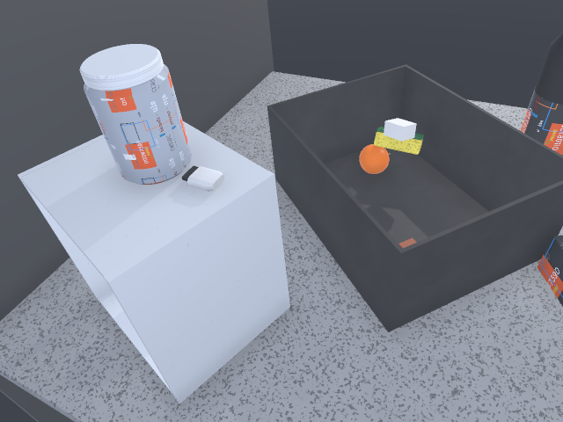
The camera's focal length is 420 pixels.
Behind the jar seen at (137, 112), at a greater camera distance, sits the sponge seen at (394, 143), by 384 mm.
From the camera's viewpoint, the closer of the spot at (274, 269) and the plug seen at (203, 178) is the plug seen at (203, 178).
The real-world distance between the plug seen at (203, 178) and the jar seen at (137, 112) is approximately 95 mm.
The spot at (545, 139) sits 762 mm from the camera.
